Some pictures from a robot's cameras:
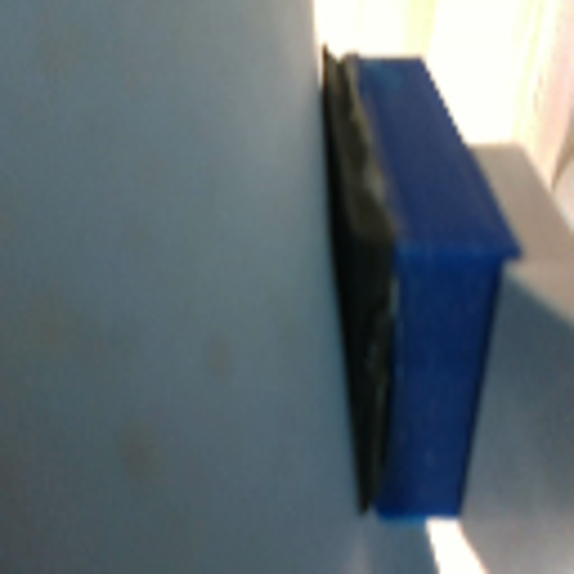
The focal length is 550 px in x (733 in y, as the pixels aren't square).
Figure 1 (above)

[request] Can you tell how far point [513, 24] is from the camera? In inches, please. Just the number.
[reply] 20.2
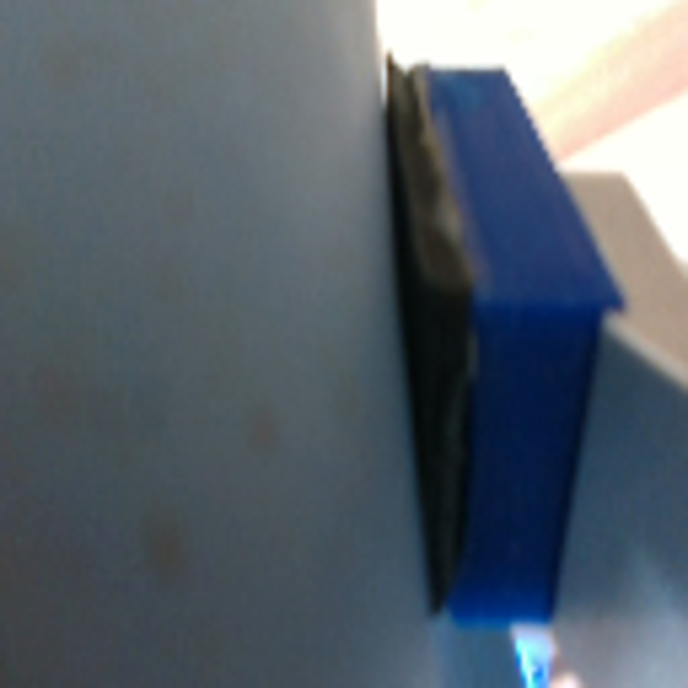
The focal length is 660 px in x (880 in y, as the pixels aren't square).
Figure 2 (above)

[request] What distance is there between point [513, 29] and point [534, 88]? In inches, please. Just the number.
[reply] 0.9
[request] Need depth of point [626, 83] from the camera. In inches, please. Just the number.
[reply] 11.9
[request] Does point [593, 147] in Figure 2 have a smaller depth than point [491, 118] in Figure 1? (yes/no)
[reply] Yes
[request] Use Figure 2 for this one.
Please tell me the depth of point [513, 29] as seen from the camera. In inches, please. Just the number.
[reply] 11.2
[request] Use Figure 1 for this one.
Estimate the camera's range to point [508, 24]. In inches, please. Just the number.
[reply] 20.2
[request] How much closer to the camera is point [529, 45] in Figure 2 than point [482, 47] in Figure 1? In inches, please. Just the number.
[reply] 9.1
